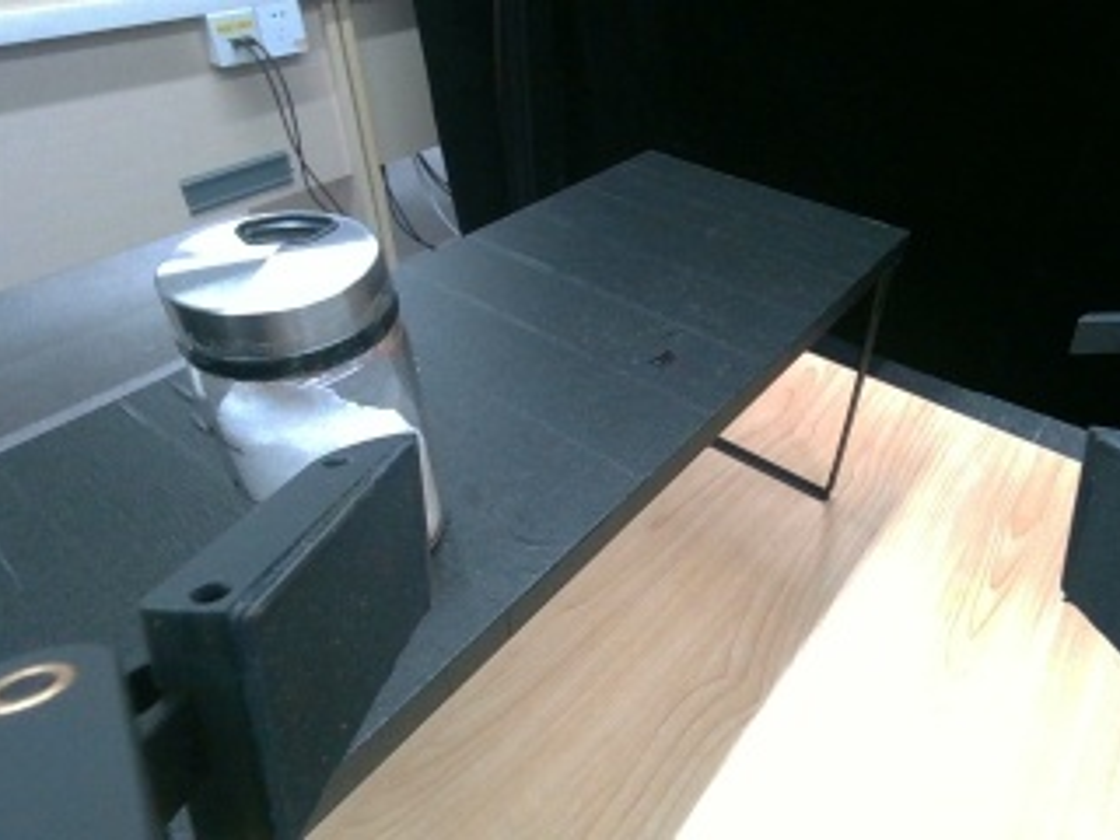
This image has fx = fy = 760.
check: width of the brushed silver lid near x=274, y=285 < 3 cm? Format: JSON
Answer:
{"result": false}
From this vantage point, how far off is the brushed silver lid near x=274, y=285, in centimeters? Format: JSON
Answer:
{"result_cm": 20.8}
